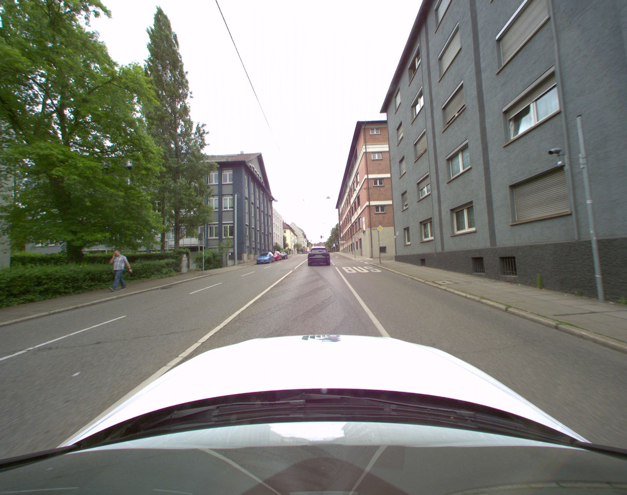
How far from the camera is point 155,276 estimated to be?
14.9m

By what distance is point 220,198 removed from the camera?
32.1m

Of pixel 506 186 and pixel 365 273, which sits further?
pixel 365 273

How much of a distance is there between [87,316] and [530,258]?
13.1 meters

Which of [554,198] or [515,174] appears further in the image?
[515,174]

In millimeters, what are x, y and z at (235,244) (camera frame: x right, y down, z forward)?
(-11123, -199, 31553)

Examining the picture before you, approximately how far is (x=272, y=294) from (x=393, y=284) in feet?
15.6

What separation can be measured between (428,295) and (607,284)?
3.68 m

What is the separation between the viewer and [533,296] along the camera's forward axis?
19.9 feet

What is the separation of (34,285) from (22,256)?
15.1m

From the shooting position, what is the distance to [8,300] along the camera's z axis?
792cm

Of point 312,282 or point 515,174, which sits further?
point 312,282

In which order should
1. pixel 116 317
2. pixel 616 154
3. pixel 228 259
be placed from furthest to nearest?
pixel 228 259
pixel 116 317
pixel 616 154

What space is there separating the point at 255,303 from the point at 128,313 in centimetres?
355

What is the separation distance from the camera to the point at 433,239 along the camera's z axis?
43.8 feet

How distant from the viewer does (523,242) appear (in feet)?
24.3

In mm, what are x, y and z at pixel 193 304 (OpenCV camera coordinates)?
(-3688, 1722, 6960)

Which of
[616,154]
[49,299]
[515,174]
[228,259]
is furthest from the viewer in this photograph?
[228,259]

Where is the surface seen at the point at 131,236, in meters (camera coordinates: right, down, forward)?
(-11.04, -0.57, 13.90)

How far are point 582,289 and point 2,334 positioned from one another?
543 inches

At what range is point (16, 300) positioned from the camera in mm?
8068

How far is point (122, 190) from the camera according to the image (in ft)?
42.8

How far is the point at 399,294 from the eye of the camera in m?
7.53
